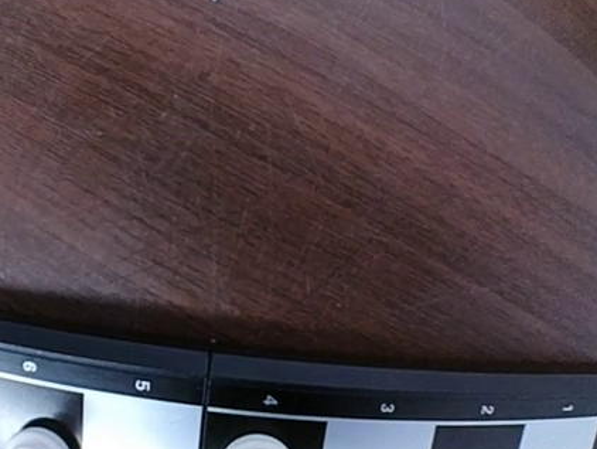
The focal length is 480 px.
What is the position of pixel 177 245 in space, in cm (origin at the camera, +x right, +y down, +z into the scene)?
(-3.4, 0.6, 13.1)

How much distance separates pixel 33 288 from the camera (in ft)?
0.409

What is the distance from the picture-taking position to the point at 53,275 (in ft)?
0.412

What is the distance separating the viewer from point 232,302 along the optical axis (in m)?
0.132

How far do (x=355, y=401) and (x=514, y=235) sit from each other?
0.241 ft

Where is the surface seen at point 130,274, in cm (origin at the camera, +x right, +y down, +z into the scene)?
(-4.7, 1.4, 12.9)

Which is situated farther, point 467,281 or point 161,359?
point 467,281

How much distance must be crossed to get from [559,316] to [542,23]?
104 millimetres

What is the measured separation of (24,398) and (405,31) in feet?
0.509

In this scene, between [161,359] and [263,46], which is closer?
[161,359]

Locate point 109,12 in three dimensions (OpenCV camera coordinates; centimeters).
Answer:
(-5.7, -6.6, 13.0)

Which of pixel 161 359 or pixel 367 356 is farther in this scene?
pixel 367 356

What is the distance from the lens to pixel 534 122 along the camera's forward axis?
14.7 cm

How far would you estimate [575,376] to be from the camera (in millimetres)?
131

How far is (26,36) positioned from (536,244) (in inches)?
6.97

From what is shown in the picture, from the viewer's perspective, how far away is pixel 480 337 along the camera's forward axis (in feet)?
0.466

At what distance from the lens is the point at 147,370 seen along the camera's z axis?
0.113m

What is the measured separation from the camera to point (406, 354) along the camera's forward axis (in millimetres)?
139

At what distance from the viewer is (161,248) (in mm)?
130

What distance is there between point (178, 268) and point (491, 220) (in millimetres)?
96

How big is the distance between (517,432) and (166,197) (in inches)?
4.94
